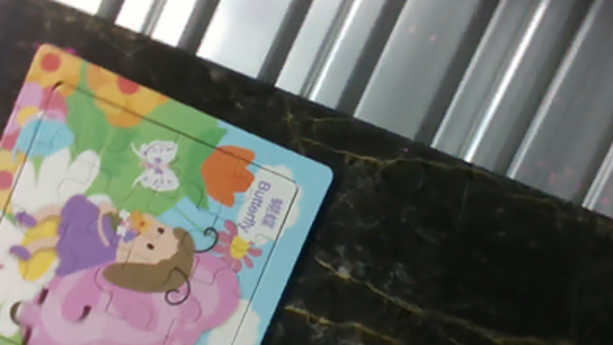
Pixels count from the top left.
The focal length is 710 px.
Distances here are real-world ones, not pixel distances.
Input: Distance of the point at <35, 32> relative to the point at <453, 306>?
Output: 23.7 centimetres
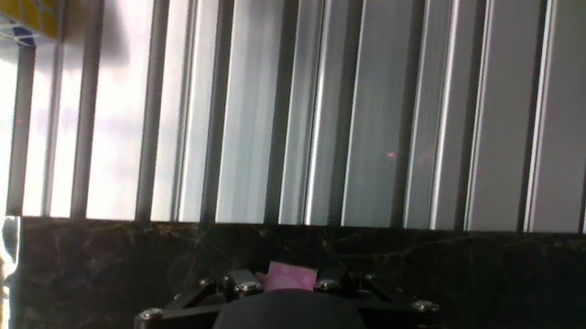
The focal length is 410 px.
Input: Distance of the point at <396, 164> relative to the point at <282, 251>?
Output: 9.2 centimetres
